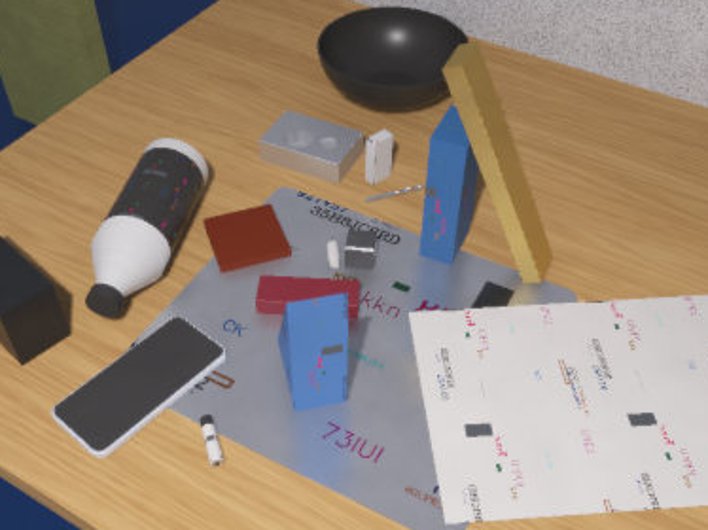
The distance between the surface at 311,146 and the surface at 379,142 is 8.0 centimeters.
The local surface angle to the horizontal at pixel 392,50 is 42°.
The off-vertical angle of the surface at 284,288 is 90°.
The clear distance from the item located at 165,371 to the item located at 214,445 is 3.2 centimeters.
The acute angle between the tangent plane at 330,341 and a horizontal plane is 90°.
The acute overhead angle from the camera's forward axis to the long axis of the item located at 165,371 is 40°.
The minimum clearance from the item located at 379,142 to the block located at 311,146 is 2.2 centimeters.
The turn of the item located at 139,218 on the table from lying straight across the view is 79°.
